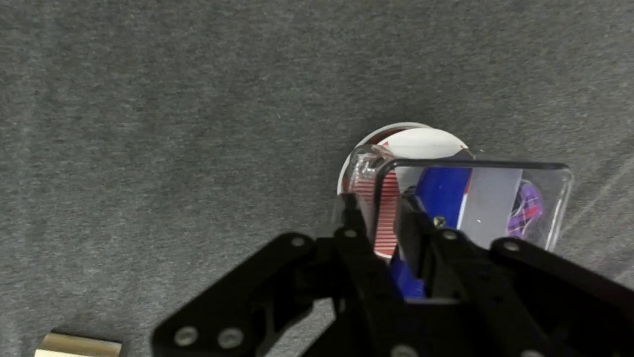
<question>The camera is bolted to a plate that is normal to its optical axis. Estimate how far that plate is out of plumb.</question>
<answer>69°.</answer>
